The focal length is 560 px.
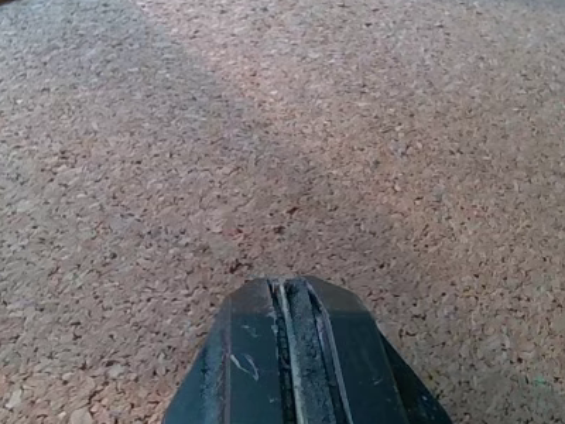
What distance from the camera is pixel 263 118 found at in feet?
0.511

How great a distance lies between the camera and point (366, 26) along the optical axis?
0.200 meters

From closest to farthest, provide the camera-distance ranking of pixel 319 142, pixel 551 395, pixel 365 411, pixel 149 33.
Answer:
pixel 365 411 → pixel 551 395 → pixel 319 142 → pixel 149 33

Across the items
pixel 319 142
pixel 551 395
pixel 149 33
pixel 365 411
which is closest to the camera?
pixel 365 411

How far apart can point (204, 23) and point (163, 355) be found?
12.9 centimetres

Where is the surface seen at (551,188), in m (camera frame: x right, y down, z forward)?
(0.068, -0.006, 0.147)

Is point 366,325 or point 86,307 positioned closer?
point 366,325

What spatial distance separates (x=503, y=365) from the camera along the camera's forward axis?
0.351 ft

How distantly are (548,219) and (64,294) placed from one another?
4.44 inches

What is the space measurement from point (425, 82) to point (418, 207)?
2.24 inches

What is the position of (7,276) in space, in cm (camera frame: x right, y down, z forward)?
(-5.6, 1.3, 10.8)

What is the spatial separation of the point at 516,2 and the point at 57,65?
17.3cm

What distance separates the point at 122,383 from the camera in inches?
3.72

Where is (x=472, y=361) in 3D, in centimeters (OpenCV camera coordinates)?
(3.6, 2.9, 10.7)

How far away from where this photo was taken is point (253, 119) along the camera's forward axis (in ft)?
0.508

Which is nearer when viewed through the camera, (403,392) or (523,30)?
(403,392)

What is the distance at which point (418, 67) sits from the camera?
0.184m

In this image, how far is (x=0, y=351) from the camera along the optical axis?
96 millimetres

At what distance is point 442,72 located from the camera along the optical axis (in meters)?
0.183

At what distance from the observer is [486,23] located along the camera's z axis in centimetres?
21.1

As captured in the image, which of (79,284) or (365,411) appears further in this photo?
(79,284)

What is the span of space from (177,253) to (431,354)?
55 millimetres

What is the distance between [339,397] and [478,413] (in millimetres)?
45
